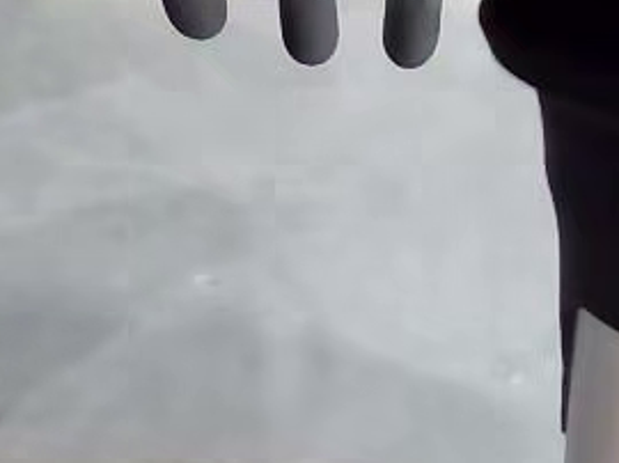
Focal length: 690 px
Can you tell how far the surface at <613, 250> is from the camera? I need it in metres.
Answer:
Roughly 0.060 metres.
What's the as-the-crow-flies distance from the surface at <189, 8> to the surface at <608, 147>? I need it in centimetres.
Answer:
Roughly 12.4 centimetres.
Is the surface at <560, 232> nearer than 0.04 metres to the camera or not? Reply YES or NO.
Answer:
NO.
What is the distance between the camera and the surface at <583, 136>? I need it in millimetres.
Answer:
Roughly 57 millimetres.
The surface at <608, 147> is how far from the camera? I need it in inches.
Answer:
Roughly 2.2 inches.
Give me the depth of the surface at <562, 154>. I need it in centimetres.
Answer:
Roughly 6.1 centimetres.
